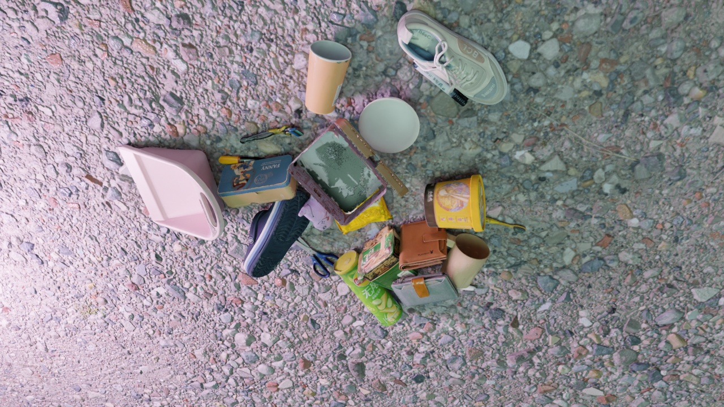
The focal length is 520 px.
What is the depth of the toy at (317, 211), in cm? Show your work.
Endpoints: (303, 204), (331, 224)
Physical size: about 7.7 cm
Size in the image = sqrt((331 - 303)^2 + (224 - 204)^2) = 34 px
Distance from the camera = focal length * physical size / size in the image = 520 * 7.7 / 34 = 117.8 cm
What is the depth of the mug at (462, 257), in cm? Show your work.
Endpoints: (465, 232), (465, 288)
Physical size: about 12.9 cm
Size in the image = 288 - 232 = 56 px
Distance from the camera = focal length * physical size / size in the image = 520 * 12.9 / 56 = 119.8 cm
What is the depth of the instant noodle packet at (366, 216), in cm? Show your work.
Endpoints: (339, 229), (387, 207)
Physical size: about 11.9 cm
Size in the image = sqrt((387 - 339)^2 + (229 - 207)^2) = 53 px
Distance from the camera = focal length * physical size / size in the image = 520 * 11.9 / 53 = 116.8 cm
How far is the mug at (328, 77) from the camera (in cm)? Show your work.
Endpoints: (335, 41), (311, 112)
Physical size: about 14.1 cm
Size in the image = sqrt((335 - 311)^2 + (112 - 41)^2) = 75 px
Distance from the camera = focal length * physical size / size in the image = 520 * 14.1 / 75 = 97.8 cm
